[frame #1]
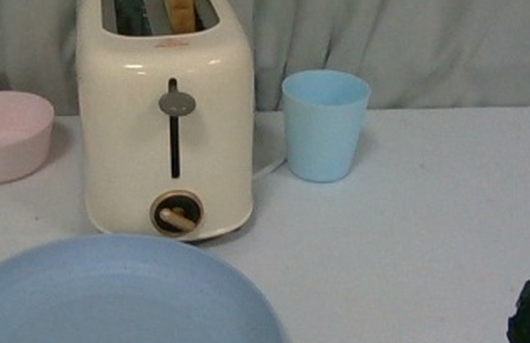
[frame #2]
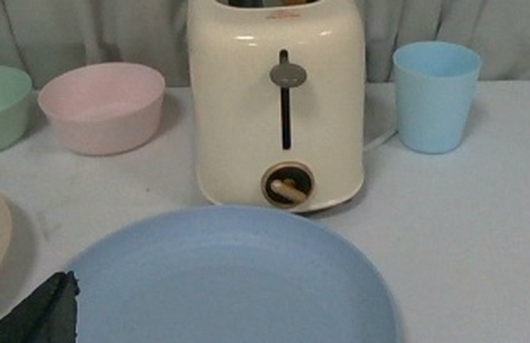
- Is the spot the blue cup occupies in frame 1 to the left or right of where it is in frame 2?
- left
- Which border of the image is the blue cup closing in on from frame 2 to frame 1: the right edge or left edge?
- left edge
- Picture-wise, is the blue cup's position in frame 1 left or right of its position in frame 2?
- left
